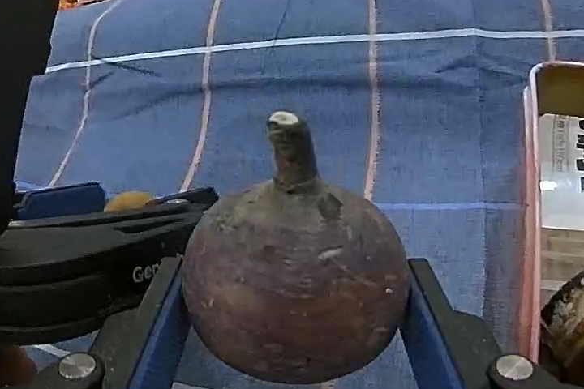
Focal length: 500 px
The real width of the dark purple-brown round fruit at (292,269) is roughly 5 centimetres.
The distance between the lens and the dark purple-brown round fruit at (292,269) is 9 centimetres.
